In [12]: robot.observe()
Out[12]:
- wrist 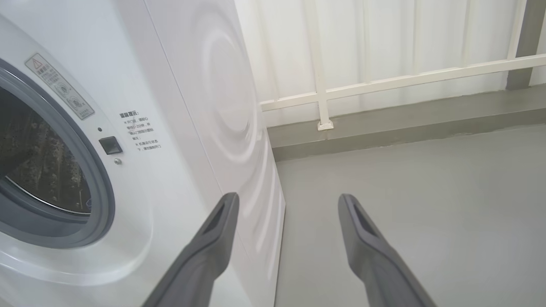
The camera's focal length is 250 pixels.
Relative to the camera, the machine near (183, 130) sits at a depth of 308 millimetres.
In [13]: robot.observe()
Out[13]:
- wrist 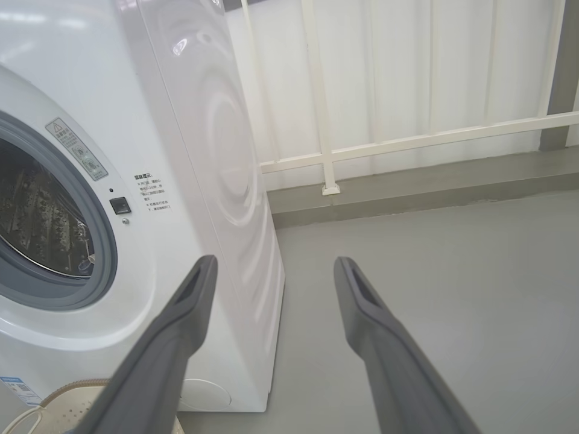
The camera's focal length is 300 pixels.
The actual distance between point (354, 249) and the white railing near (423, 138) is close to 541 millimetres.
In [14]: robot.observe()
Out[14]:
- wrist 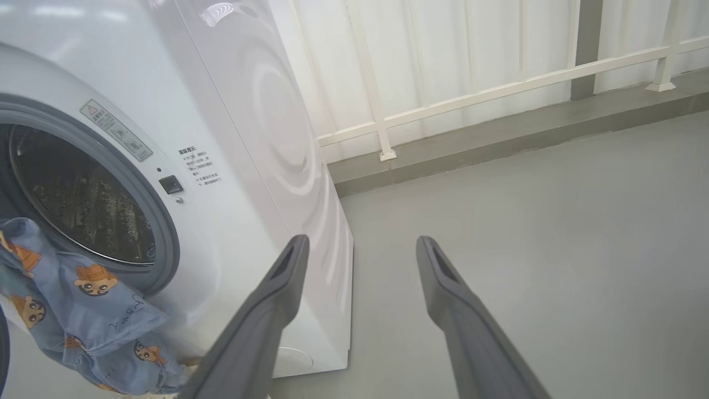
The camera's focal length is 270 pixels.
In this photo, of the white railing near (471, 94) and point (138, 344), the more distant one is the white railing near (471, 94).
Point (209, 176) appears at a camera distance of 314 millimetres.
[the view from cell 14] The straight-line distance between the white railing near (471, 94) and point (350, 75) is 507 millimetres.
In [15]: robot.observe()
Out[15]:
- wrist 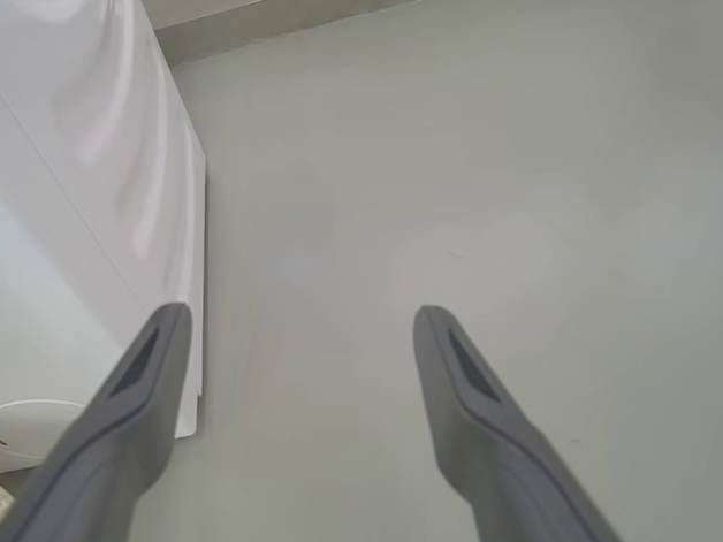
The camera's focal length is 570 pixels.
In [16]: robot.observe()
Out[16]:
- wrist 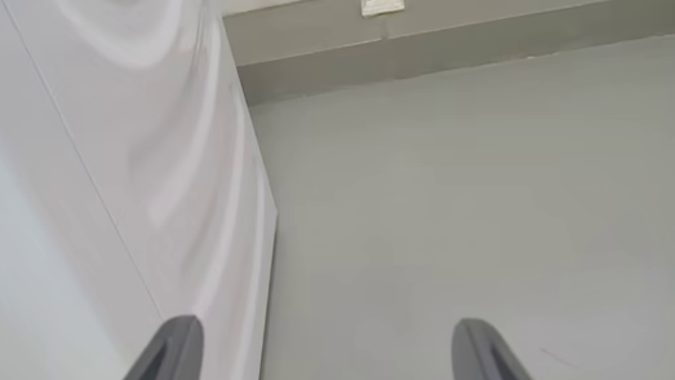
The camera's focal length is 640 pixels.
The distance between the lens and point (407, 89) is 1089 millimetres.
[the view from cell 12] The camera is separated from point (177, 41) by 319 millimetres.
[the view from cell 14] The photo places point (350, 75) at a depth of 1095 millimetres.
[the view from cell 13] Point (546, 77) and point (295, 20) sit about 902 millimetres from each other.
